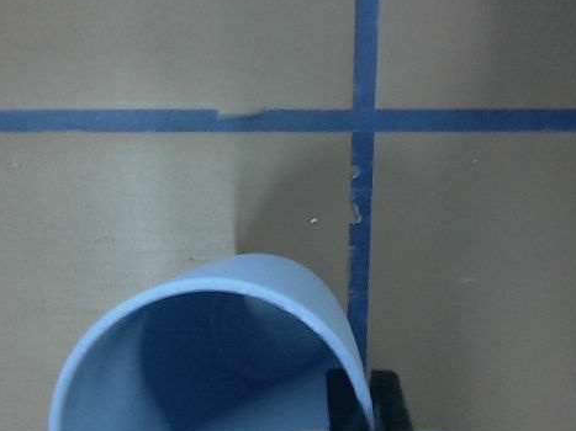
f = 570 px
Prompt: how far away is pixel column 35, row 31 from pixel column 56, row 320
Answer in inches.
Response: Roughly 5.3 in in a straight line.

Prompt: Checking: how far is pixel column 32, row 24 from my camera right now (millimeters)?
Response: About 248 mm from the camera.

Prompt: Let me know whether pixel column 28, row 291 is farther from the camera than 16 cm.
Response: Yes

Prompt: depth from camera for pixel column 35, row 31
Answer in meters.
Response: I'd say 0.249 m.

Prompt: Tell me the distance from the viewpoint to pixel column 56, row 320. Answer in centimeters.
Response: About 28.6 cm from the camera.

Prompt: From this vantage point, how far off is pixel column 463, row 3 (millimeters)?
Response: It's about 233 mm away.

